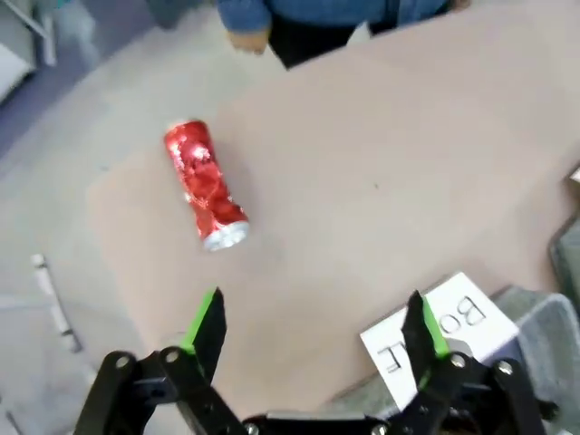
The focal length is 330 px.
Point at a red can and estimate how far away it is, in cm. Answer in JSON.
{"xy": [203, 195], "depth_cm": 30.5}
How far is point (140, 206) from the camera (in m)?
0.348
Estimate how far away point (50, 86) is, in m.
1.195
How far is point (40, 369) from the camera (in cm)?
114.0
